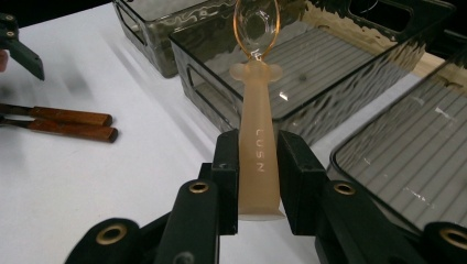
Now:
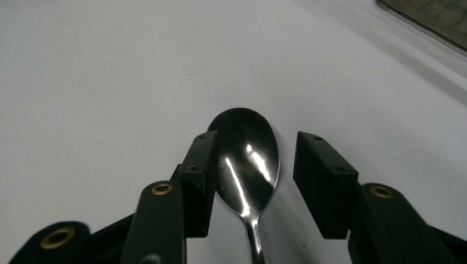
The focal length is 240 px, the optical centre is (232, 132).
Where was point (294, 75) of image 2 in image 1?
out of view
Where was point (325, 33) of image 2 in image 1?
[264, 247]
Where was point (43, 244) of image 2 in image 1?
on the gripper
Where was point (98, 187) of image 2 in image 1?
out of view
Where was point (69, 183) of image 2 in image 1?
out of view
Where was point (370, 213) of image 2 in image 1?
on the gripper
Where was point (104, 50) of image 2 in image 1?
[63, 248]
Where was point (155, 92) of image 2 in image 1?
out of view
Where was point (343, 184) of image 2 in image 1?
on the gripper
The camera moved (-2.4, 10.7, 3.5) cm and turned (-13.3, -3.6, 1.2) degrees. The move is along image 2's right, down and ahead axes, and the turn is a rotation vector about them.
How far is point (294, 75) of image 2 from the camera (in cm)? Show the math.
In image 1: out of view, so can't triangulate
Depth ≈ 14.3 cm
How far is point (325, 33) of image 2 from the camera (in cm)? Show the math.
In image 1: (264, 247)
Lens distortion: small
Without the rotation = (264, 247) rotated by (13.3, 3.6, -1.2) degrees = (278, 184)
Parallax in y = 184 − 33 = 151 px
Pixels from centre = 184 − 132 = 52 px
Depth = (focal length × move down − pixels from centre × move ahead) / parallax = (240 × 10.7 − 52 × 3.5) / 151 = (2568 − 182) / 151 = 2386 / 151 = 15.8 cm
